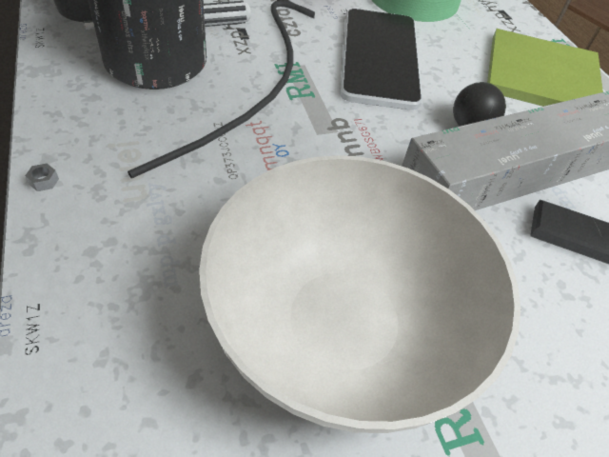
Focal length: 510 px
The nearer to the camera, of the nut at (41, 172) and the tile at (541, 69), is the nut.
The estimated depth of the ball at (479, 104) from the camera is 38.3 centimetres.
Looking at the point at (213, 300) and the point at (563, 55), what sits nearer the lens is the point at (213, 300).
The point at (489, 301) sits 26.5 centimetres from the camera.
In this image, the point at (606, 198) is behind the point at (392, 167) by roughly 8.4 centimetres.
